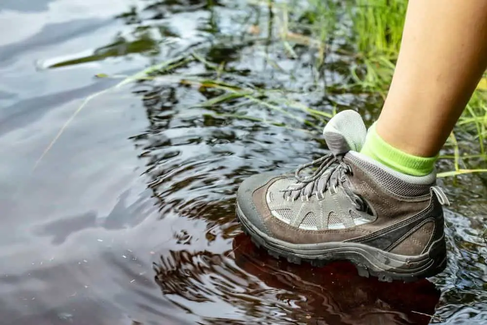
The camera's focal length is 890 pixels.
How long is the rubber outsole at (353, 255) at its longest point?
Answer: It measures roughly 0.269 metres.
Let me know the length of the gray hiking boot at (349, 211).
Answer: Roughly 0.275 metres at its longest.
